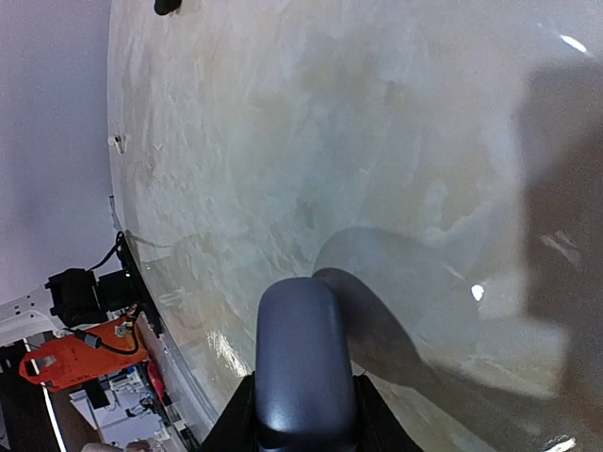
> Tell me the distance from the camera to the surface at (558,378). (in cm) Answer in a sentence.
The estimated depth of the surface at (558,378) from the camera is 5.6 cm.
> Distance from camera to the surface at (151,72): does it exceed 10 cm? Write 1 for yes and 0 for no.
1
> What's the depth of the surface at (316,36) in this frame in cm? Answer in a sentence.
The camera sees the surface at (316,36) at a depth of 9.1 cm.
> For my depth test, please say which of the surface at (110,244) and the surface at (224,66) is the farther object. Answer in a sentence.
Of the surface at (110,244) and the surface at (224,66), the more distant from the viewpoint is the surface at (110,244).
> Which is the more distant of the surface at (263,249) and the surface at (481,230)? Answer in a sentence.
Of the surface at (263,249) and the surface at (481,230), the more remote from the camera is the surface at (263,249).
